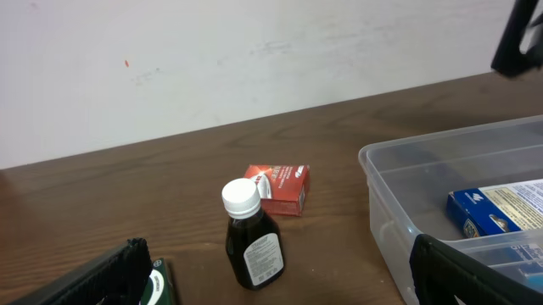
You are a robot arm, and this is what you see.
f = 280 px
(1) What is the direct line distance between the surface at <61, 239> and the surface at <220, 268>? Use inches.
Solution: 9.8 inches.
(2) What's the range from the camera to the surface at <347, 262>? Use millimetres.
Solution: 275 millimetres.
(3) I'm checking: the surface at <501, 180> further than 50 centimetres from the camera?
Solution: Nope.
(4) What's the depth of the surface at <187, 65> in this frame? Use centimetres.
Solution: 53.6 centimetres.
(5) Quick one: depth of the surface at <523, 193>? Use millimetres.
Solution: 264 millimetres.
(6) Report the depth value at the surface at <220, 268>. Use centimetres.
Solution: 29.3 centimetres.
